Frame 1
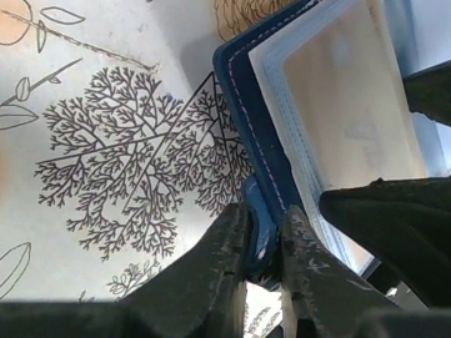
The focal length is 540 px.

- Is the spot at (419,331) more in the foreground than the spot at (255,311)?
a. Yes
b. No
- a.
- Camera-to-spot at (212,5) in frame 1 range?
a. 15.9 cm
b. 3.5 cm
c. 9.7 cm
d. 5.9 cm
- a.
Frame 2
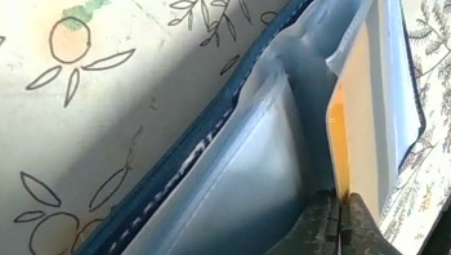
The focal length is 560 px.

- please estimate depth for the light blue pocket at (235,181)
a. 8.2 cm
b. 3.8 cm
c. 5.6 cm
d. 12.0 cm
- d.
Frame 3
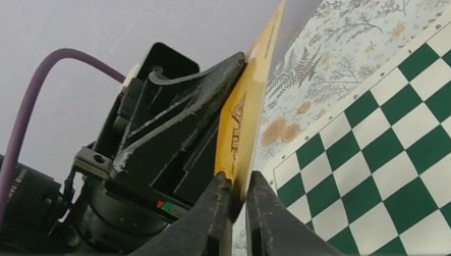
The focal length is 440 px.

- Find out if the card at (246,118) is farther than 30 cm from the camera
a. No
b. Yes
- a.
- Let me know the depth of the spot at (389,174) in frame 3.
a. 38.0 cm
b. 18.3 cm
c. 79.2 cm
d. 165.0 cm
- a.
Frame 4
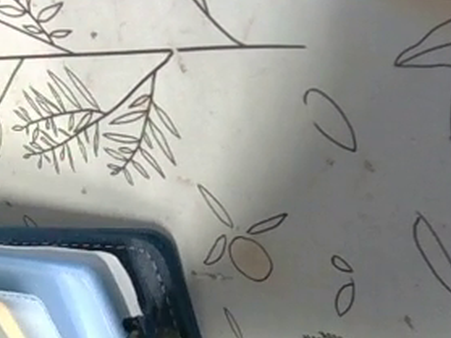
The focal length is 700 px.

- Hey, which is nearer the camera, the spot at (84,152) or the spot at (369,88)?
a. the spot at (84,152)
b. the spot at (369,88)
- b.
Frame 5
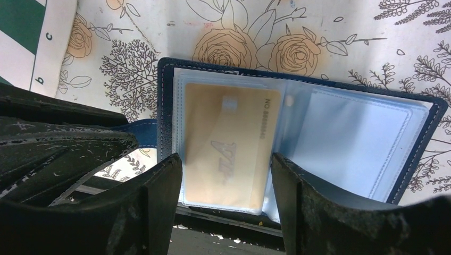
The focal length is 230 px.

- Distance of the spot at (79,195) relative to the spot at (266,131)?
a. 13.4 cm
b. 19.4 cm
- b.
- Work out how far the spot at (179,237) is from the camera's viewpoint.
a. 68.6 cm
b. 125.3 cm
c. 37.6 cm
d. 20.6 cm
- d.
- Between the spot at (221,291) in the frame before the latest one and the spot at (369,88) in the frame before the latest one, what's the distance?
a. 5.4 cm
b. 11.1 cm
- a.
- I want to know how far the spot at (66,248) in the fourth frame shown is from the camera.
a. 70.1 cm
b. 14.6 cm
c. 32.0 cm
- b.
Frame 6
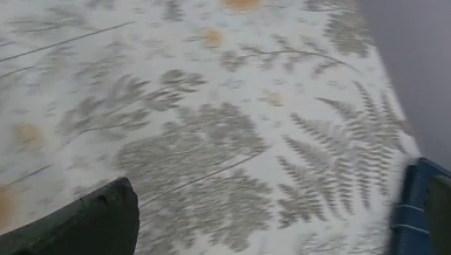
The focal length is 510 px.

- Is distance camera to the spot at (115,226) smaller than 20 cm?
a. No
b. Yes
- b.
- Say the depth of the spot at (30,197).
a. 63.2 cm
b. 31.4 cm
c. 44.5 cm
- b.
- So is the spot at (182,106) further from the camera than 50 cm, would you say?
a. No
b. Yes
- a.
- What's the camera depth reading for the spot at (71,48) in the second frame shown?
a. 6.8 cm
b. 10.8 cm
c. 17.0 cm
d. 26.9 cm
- b.
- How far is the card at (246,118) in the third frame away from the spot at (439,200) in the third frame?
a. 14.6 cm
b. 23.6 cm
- b.
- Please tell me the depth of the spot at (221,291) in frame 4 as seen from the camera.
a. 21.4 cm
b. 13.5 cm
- b.
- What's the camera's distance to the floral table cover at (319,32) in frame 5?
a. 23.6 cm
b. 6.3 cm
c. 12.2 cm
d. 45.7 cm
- c.
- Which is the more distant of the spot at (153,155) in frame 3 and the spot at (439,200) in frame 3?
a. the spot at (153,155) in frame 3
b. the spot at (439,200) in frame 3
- b.
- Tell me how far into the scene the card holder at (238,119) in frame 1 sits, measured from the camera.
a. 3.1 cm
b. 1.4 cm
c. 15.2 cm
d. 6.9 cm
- c.
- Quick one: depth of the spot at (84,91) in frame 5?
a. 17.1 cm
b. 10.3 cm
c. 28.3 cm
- a.
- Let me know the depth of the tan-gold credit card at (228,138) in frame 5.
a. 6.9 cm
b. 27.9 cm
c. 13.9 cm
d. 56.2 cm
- c.
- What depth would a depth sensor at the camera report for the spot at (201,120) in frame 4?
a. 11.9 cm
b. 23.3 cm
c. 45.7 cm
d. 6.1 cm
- a.
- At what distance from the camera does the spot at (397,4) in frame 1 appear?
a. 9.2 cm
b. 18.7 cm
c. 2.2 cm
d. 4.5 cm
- b.
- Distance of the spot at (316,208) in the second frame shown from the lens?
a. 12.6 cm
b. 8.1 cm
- a.
